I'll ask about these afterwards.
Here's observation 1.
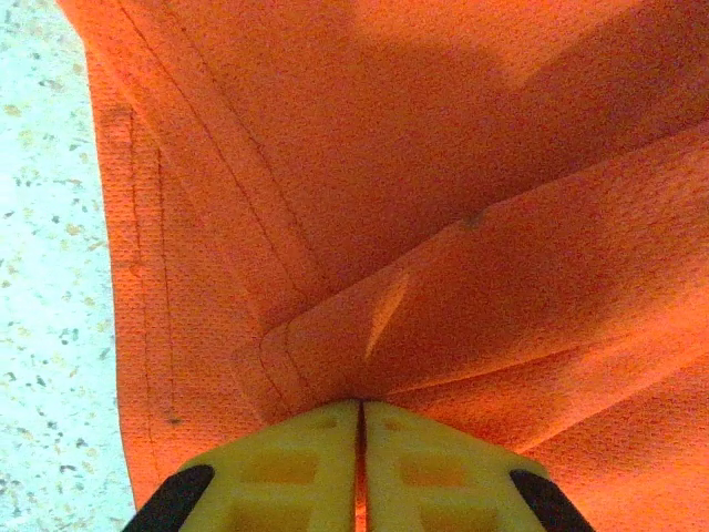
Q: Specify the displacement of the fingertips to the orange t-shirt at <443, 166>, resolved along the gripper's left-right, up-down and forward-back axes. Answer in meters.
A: Right 0.017 metres; up 0.050 metres; forward 0.023 metres
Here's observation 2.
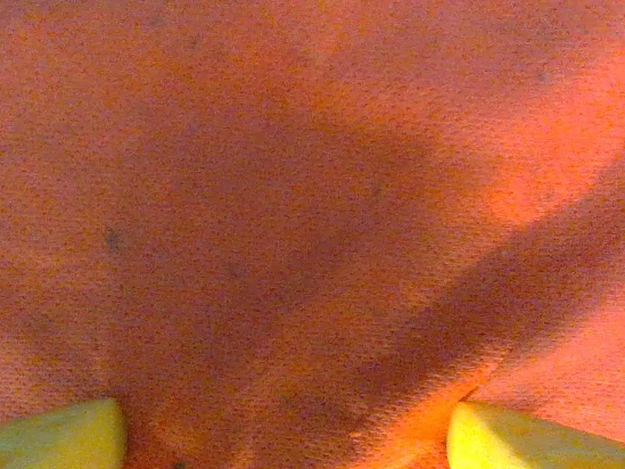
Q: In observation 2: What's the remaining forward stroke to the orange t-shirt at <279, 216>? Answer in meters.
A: 0.014 metres
